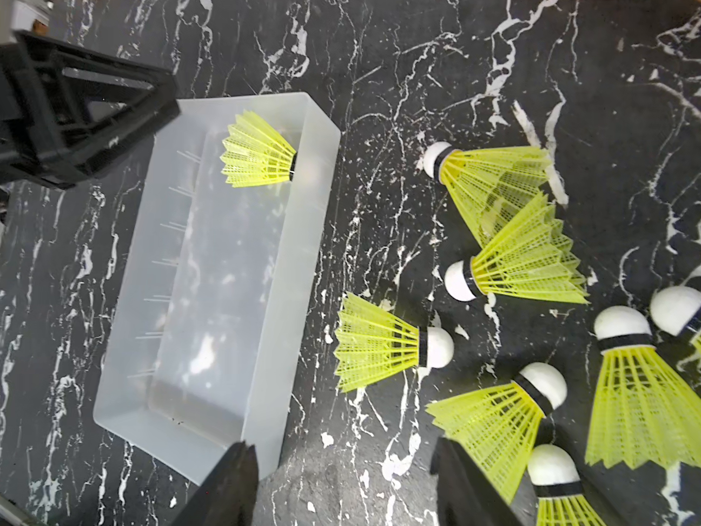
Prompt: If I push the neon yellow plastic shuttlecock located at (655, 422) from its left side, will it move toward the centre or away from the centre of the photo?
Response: away from the centre

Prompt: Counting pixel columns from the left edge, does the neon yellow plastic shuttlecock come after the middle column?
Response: yes

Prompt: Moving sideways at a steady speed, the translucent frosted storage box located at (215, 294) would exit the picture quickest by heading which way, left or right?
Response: left

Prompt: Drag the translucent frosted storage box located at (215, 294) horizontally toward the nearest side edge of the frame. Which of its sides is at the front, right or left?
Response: left

